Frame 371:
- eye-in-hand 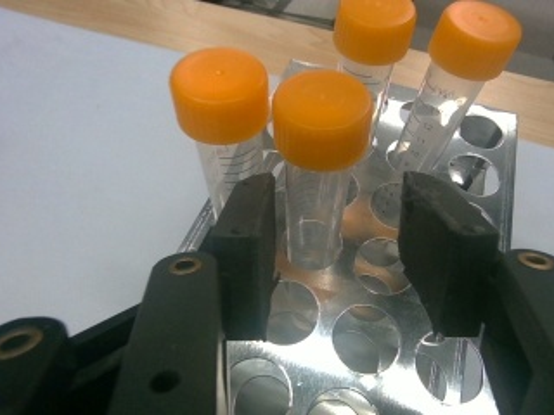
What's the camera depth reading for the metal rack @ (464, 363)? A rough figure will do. 96 mm
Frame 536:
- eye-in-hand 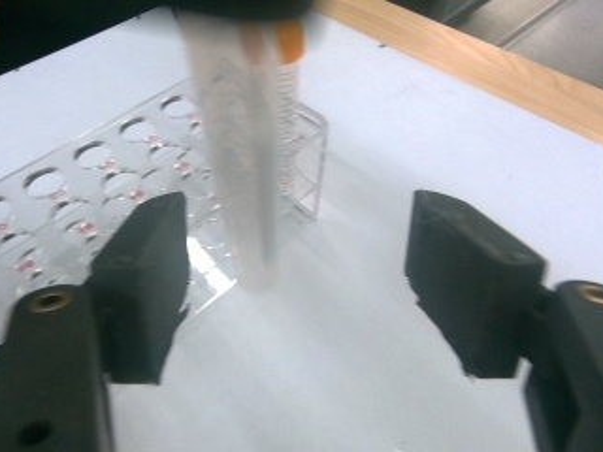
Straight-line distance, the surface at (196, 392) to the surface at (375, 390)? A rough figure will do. 83 mm
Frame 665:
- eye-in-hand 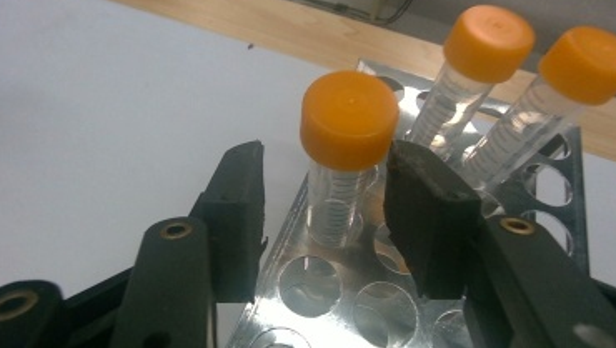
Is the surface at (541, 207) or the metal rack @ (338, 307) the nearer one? the metal rack @ (338, 307)
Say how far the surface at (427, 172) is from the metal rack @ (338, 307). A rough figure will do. 51 mm
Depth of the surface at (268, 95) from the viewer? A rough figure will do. 254 mm
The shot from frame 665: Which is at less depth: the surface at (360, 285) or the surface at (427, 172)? the surface at (427, 172)
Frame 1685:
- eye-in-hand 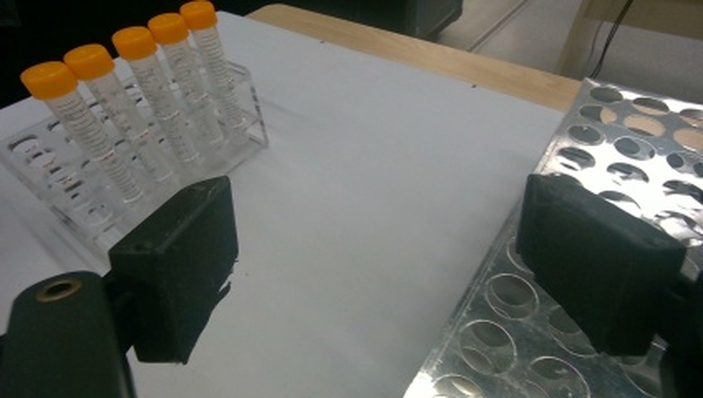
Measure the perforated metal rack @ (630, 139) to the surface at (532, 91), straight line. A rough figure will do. 219 mm
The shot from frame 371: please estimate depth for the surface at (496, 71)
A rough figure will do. 94 mm
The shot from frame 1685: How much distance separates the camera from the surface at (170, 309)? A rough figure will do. 67 mm
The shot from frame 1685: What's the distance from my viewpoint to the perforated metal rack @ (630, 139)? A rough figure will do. 193 mm
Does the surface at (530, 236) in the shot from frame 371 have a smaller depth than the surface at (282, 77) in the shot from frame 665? yep
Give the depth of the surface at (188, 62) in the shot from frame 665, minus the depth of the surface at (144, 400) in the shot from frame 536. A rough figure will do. 82 mm
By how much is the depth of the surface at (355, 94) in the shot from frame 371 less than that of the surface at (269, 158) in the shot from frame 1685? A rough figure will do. 239 mm
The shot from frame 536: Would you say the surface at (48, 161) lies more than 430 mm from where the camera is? nope
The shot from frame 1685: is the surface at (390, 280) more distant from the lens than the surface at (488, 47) nope
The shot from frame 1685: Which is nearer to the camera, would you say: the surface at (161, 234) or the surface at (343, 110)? the surface at (161, 234)
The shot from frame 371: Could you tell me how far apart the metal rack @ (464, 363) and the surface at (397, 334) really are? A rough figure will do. 19 mm
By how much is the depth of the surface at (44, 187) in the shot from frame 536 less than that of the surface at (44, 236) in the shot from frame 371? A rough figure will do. 44 mm
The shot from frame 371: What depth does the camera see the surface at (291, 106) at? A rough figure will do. 75 mm
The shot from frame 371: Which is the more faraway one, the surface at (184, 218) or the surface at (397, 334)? the surface at (184, 218)
